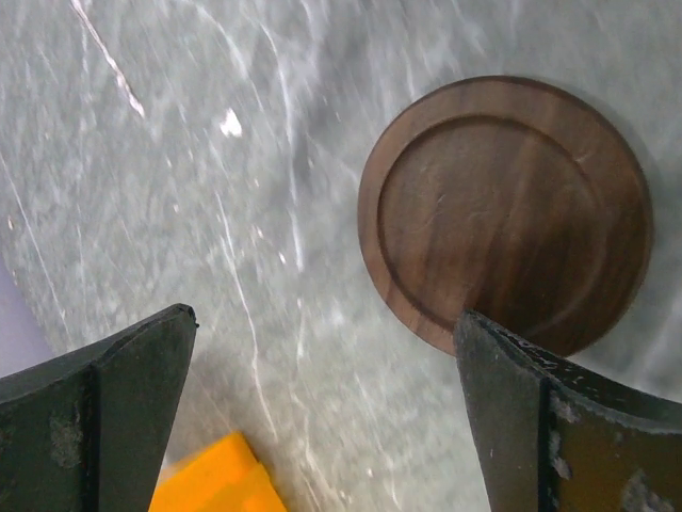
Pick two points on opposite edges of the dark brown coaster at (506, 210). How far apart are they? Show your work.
Actual size ≈ 8.8 cm
Edges: (358, 214), (651, 217)
Size in the image = √((651 - 358)² + (217 - 214)²) = 293 px
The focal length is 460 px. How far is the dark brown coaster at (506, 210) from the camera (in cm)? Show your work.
Depth = focal length · actual size / size in the image = 460 · 8.8 / 293 = 13.8 cm
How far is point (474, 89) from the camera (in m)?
0.13
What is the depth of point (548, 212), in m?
0.13
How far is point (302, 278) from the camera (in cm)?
20.0
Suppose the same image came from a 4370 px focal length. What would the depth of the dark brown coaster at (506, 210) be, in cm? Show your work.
Depth = focal length · actual size / size in the image = 4370 · 8.8 / 293 = 131.2 cm
